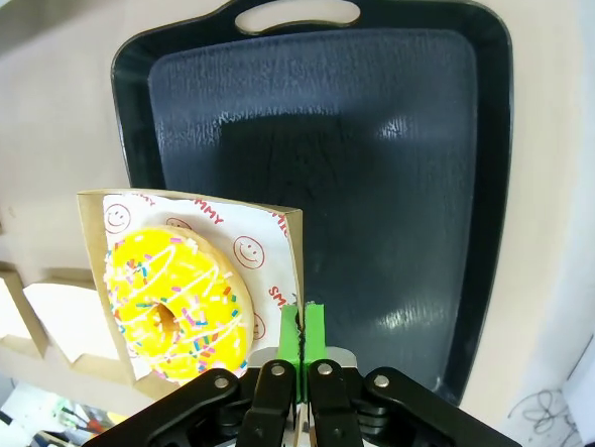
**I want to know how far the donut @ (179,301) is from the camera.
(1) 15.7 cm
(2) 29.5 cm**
(1)

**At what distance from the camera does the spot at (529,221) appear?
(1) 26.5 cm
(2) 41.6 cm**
(1)

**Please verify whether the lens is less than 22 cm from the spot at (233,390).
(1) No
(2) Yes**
(2)

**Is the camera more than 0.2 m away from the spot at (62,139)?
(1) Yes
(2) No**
(1)

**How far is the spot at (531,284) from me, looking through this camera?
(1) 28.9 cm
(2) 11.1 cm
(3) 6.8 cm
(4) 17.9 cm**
(1)

